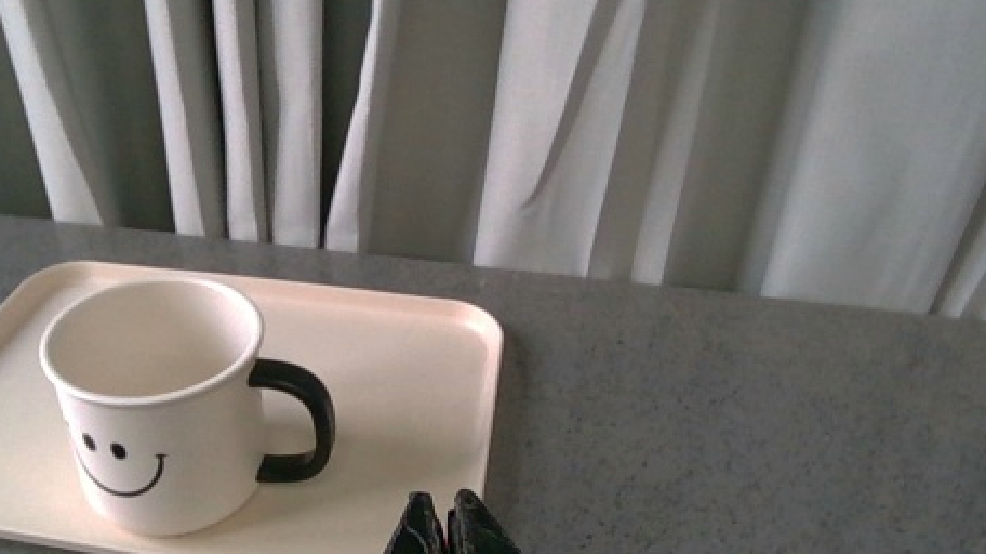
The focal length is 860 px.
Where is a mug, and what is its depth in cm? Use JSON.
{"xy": [154, 366], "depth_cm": 43.3}
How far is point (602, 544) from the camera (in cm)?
39.3
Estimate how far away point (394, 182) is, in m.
0.58
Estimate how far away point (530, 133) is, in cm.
51.7
